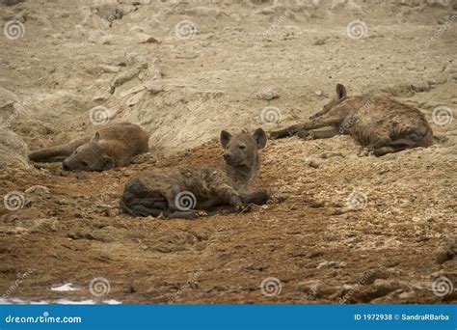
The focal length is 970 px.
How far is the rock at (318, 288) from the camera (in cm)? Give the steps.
Opposite edges: (301, 282), (332, 294)
Physical span ≈ 24.6 cm
Span in the image = √((332 − 301)² + (294 − 282)²) = 33 px
Depth = focal length × physical span / span in the image = 970 × 24.6 / 33 = 723.1 cm
